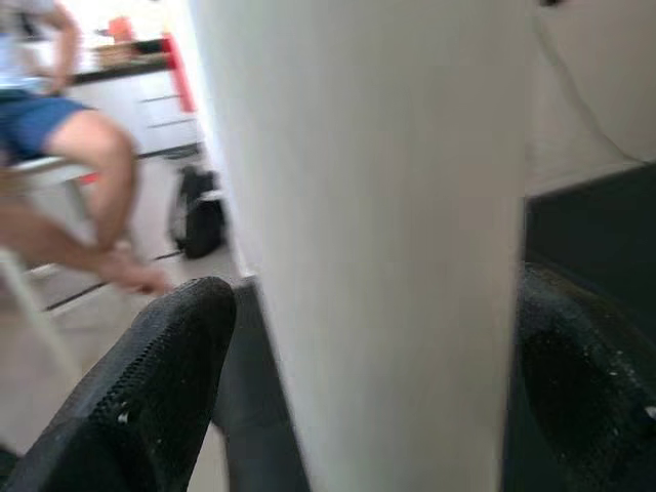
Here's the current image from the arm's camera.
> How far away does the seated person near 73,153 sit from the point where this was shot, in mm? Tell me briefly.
From where the picture was taken, the seated person near 73,153 is about 966 mm away.
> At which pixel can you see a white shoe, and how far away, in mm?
I can't see the white shoe here.
